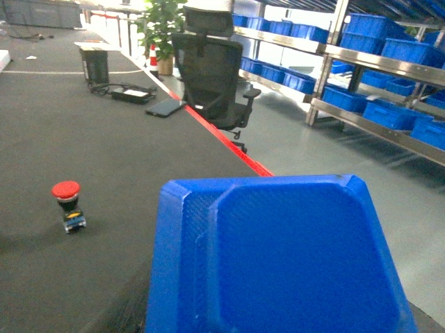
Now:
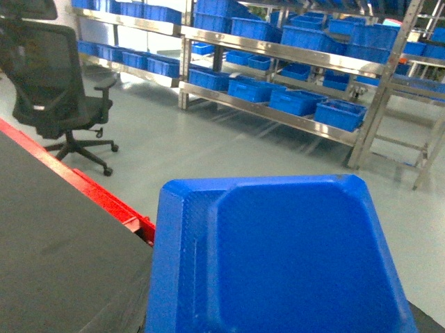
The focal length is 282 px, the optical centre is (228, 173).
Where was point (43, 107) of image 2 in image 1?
[202, 107]
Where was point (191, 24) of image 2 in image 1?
[337, 43]
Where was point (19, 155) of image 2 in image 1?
[212, 144]
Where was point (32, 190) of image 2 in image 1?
[227, 174]
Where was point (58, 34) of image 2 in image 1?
[229, 48]
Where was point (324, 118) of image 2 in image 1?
out of view
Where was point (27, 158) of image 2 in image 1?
[218, 147]
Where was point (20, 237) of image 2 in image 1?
hidden
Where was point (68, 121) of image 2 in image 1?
[217, 121]
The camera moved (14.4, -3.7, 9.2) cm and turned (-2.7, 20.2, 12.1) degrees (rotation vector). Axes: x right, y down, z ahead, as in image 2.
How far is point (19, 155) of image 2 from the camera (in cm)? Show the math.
In image 1: (212, 144)
Lens distortion: small
Without the rotation = (212, 144) rotated by (2.7, -20.2, -12.1) degrees = (98, 143)
Disparity in x = 98 − 19 = 79 px
Pixels from centre = 98 − 228 = -130 px
Depth = (focal length × move right − pixels from centre × move ahead) ÷ disparity = (282 × 14.4 − (-130) × 9.2) ÷ 79 = (4060.8 − (-1196)) ÷ 79 = 5256.8 ÷ 79 = 66.5 cm
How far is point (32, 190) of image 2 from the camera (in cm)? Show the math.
In image 1: (227, 174)
Lens distortion: small
Without the rotation = (227, 174) rotated by (2.7, -20.2, -12.1) degrees = (123, 172)
Disparity in x = 123 − 32 = 91 px
Pixels from centre = 123 − 228 = -105 px
Depth = (focal length × move right − pixels from centre × move ahead) ÷ disparity = (282 × 14.4 − (-105) × 9.2) ÷ 91 = (4060.8 − (-966)) ÷ 91 = 5026.8 ÷ 91 = 55.2 cm
